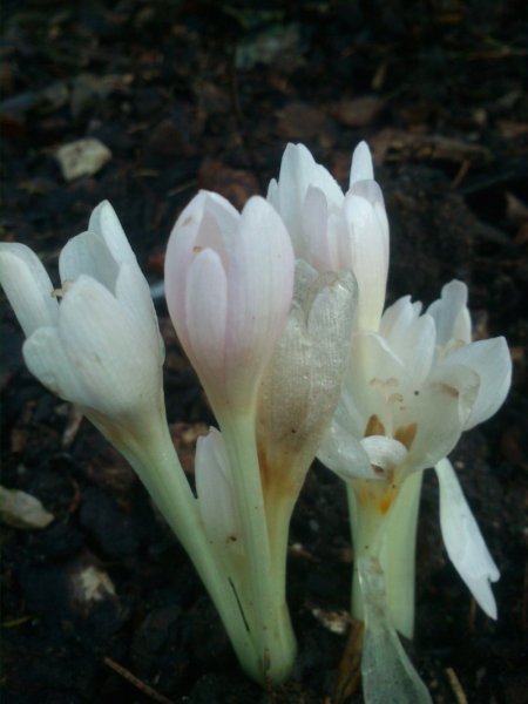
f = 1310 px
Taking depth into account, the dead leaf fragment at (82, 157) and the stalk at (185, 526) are 29.4 cm apart.
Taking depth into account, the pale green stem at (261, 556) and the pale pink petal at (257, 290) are 6.9 cm apart.
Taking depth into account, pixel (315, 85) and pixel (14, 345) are 23.6 cm apart.
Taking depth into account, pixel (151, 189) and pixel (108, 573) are 20.4 cm apart.
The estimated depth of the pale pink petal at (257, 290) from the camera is 27.1 cm.
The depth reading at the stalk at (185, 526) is 30.8 cm.
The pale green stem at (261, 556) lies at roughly 30.4 cm from the camera.
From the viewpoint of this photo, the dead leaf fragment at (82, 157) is 56.7 cm away.
